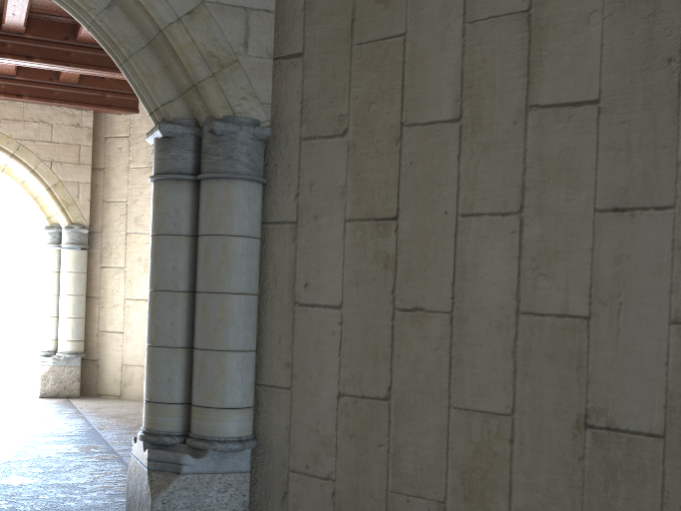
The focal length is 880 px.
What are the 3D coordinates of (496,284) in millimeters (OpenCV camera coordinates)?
(530, 102, 3040)

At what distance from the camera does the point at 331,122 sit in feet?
11.7

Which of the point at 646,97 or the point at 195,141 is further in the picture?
the point at 195,141

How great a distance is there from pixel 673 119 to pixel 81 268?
722 centimetres

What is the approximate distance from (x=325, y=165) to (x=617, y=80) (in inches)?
46.5

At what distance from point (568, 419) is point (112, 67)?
19.1ft

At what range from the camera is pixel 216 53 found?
359 cm

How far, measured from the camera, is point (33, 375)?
11.2 m

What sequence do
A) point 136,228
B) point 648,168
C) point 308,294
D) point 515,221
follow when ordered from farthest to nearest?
point 136,228 → point 308,294 → point 515,221 → point 648,168

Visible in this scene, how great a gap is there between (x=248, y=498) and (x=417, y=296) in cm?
110

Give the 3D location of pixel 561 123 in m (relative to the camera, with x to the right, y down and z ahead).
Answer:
(0.72, -0.43, 2.95)

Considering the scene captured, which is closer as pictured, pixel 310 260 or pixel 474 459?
pixel 474 459

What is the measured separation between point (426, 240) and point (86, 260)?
6.48 meters

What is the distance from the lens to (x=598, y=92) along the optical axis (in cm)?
288

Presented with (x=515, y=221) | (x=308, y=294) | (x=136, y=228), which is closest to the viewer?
(x=515, y=221)

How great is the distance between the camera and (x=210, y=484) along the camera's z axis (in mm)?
3472

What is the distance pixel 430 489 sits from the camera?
3135 millimetres

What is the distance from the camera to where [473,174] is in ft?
10.3

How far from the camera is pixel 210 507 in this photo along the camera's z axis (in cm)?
347

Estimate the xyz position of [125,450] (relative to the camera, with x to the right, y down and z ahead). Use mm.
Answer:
(-1455, 1314, 5831)

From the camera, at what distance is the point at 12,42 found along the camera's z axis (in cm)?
726

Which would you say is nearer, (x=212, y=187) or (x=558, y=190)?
(x=558, y=190)

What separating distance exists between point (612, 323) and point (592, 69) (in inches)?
31.9
